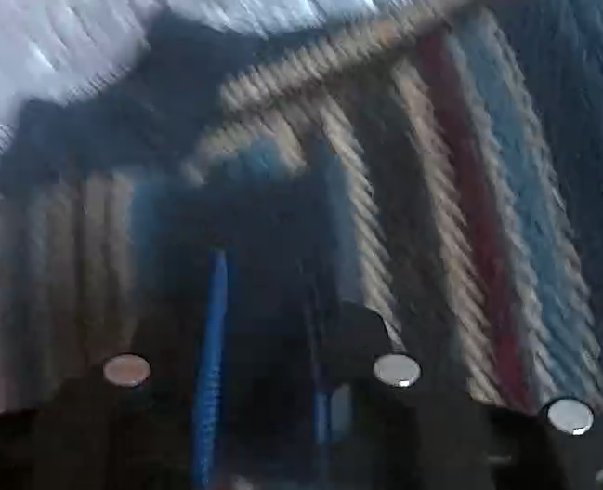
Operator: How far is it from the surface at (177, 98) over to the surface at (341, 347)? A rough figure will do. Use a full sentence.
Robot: The straight-line distance between the surface at (177, 98) and the surface at (341, 347) is 16 cm.
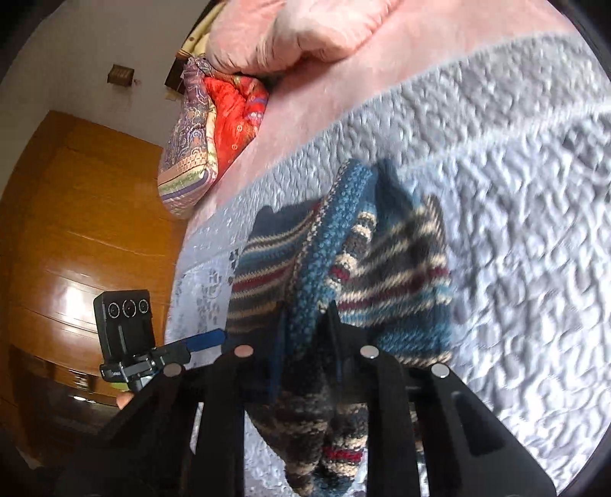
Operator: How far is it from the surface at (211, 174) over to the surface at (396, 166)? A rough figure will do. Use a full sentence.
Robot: The straight-line distance between the surface at (211, 174) and the surface at (396, 166) is 58 cm.
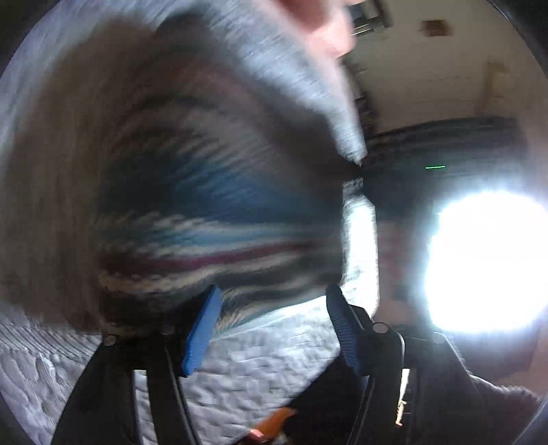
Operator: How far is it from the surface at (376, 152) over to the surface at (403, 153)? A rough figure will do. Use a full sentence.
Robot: The straight-line distance between the surface at (376, 152) and the surface at (403, 153) is 35 cm.
